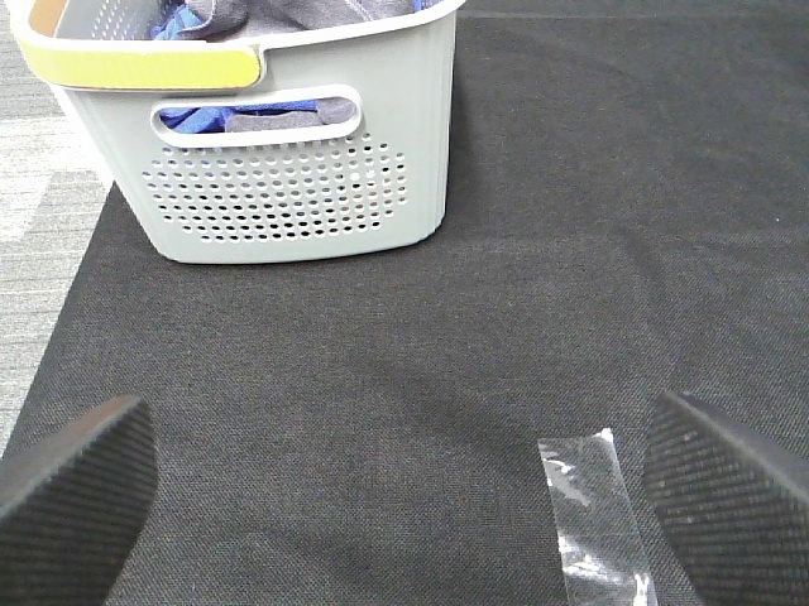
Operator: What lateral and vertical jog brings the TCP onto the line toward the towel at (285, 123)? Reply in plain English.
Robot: Just 2.6 inches to the left and 1.0 inches up.
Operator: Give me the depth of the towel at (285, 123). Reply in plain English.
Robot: Close to 14.6 inches.
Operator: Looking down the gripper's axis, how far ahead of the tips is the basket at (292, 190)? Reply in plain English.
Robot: 12.1 inches more.
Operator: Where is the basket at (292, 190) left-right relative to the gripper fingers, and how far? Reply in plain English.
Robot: 2.7 inches to the left, approximately.
